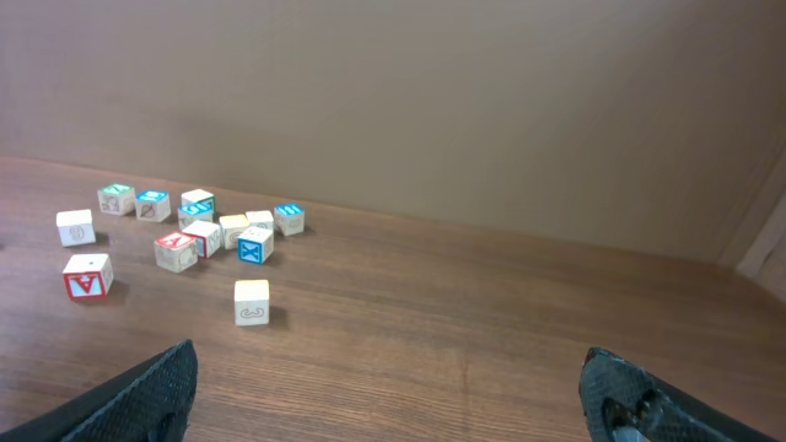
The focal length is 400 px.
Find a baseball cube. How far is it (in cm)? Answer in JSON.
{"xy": [116, 195], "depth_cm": 50.8}
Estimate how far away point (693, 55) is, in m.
0.52
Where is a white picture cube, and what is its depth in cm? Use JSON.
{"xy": [252, 290], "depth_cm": 36.7}
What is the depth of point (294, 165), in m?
0.62
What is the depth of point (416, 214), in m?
0.65
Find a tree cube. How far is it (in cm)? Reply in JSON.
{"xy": [75, 221], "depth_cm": 43.5}
